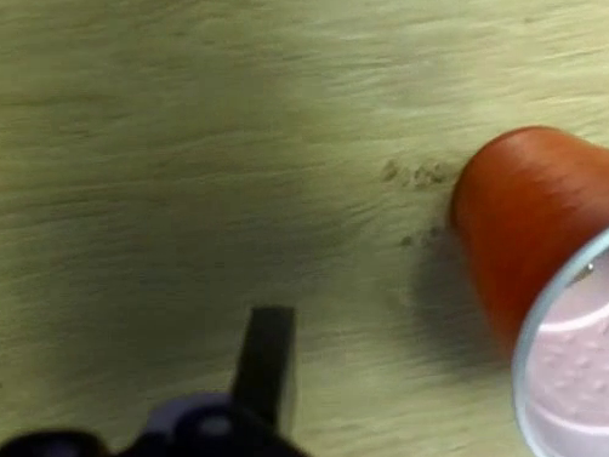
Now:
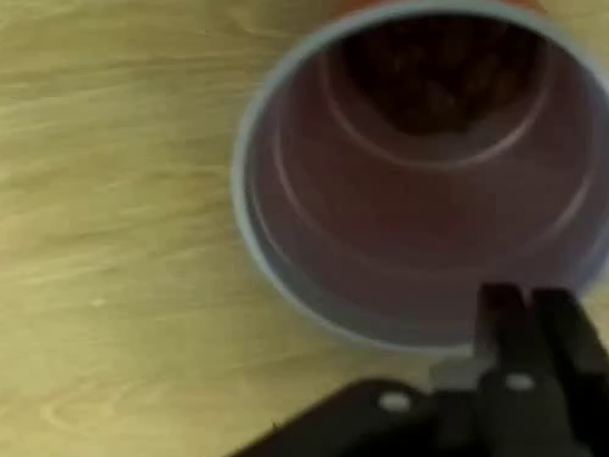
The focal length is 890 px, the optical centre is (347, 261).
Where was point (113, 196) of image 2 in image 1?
hidden
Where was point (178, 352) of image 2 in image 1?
out of view
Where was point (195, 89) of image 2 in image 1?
[352, 355]
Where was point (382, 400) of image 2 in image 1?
on the gripper
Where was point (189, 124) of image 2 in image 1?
[342, 384]
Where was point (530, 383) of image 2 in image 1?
on the gripper
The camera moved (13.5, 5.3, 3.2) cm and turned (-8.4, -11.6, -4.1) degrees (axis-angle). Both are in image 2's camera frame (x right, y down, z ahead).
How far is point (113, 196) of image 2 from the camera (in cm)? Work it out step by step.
In image 1: hidden, so can't triangulate
Estimated depth ≈ 36.8 cm
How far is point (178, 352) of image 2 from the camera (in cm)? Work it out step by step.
In image 1: out of view, so can't triangulate
Estimated depth ≈ 41.2 cm
